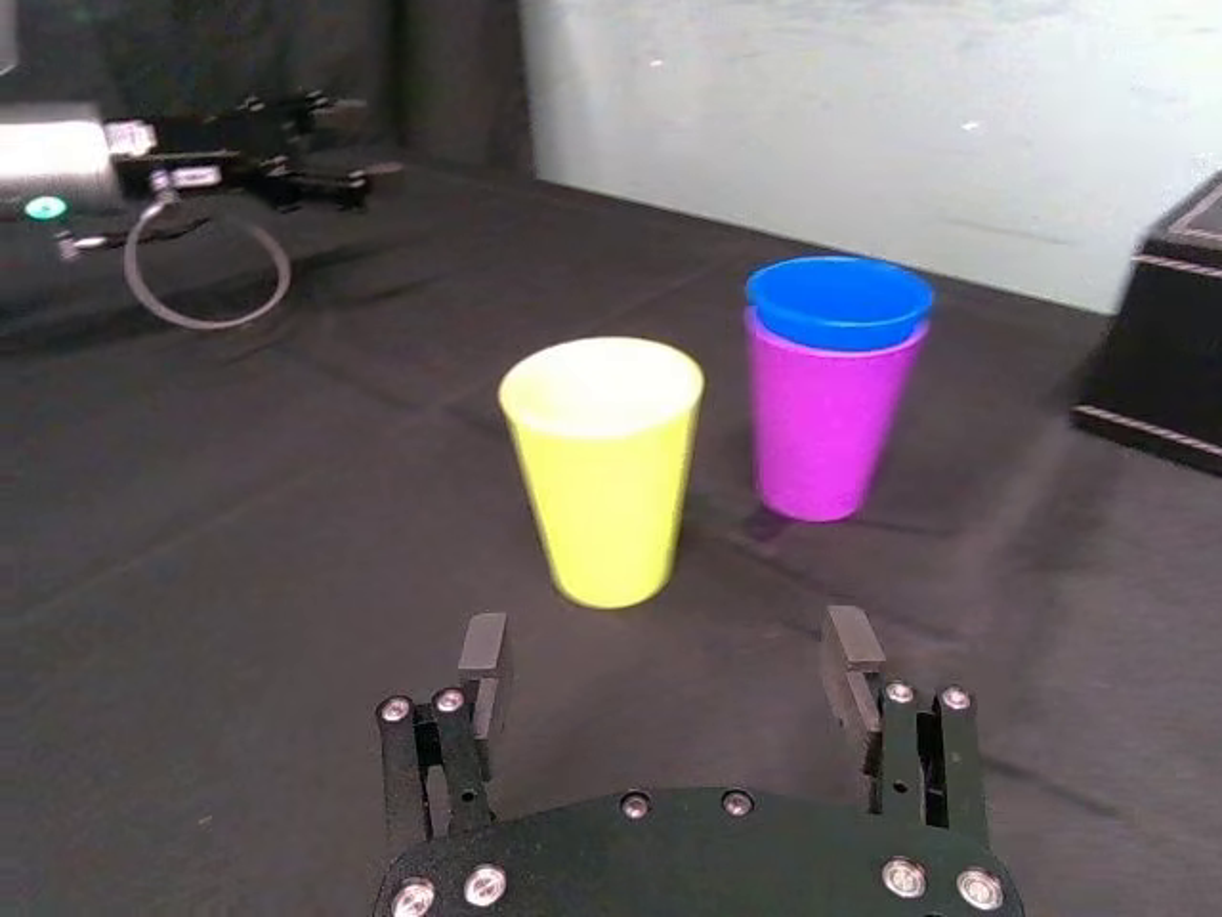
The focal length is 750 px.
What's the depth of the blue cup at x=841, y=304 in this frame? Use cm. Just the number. 29.8
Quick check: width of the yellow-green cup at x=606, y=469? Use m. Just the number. 0.055
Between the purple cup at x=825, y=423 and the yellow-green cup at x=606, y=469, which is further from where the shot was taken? purple cup
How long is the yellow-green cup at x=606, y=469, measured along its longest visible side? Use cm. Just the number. 9.6
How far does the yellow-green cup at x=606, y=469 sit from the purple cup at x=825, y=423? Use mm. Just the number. 90
